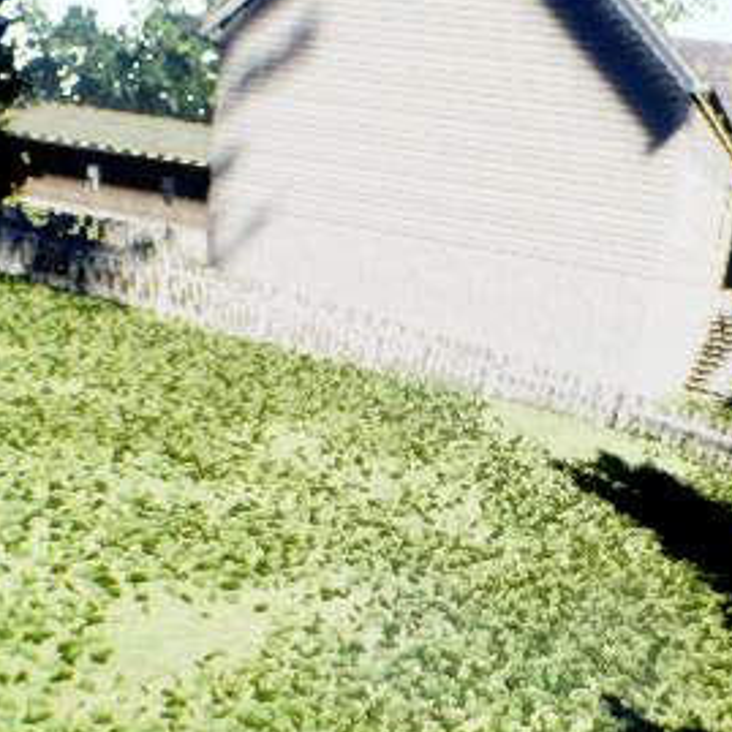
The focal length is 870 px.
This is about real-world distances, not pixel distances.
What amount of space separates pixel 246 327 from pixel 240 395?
6.38 m

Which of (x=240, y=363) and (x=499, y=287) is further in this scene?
(x=499, y=287)

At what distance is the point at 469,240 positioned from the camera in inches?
718

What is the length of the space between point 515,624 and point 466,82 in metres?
13.5

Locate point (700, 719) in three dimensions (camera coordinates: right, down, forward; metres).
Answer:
(2.59, 2.73, 6.15)

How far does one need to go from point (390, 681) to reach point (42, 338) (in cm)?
1085

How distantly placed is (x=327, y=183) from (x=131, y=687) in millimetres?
15469

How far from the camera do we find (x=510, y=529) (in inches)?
363

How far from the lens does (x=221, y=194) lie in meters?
21.1

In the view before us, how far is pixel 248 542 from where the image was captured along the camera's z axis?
7.67m

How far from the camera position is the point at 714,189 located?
20.8 m

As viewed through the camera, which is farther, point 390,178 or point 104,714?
point 390,178

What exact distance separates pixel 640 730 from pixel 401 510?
12.1ft

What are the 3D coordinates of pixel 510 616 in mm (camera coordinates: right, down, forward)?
(1250, 2168, 7253)

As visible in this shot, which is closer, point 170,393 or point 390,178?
point 170,393

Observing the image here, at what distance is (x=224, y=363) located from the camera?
15.3 meters

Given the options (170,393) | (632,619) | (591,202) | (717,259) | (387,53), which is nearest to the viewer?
(632,619)

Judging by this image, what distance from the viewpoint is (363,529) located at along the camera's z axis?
28.1 feet

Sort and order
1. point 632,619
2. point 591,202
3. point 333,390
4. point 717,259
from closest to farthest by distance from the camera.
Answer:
1. point 632,619
2. point 333,390
3. point 591,202
4. point 717,259

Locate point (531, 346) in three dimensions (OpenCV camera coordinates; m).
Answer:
(3.42, -0.37, 17.68)

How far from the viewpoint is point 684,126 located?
1610 centimetres

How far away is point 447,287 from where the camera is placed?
18.5 meters

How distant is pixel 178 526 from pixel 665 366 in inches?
594
